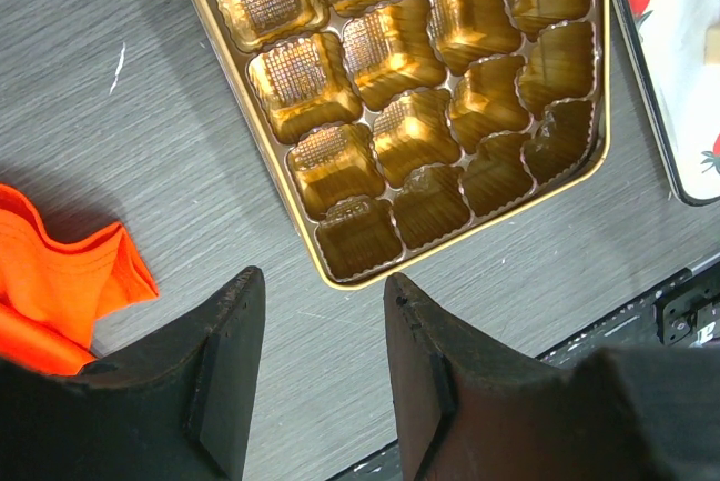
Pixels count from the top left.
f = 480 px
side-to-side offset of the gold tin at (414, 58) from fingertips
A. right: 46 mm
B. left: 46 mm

A. right: 46 mm

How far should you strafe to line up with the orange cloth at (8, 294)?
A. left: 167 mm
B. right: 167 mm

A. left: 167 mm

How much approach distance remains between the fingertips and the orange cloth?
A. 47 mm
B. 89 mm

A. 47 mm

